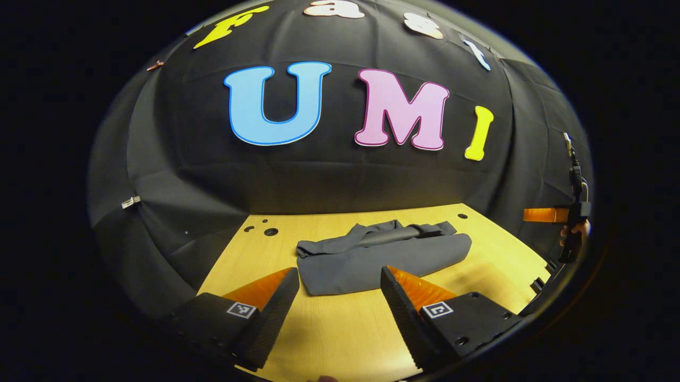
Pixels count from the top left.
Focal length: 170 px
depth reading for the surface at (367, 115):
47.5cm
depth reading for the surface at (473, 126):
51.8cm
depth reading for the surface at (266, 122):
43.6cm
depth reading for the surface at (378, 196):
65.9cm
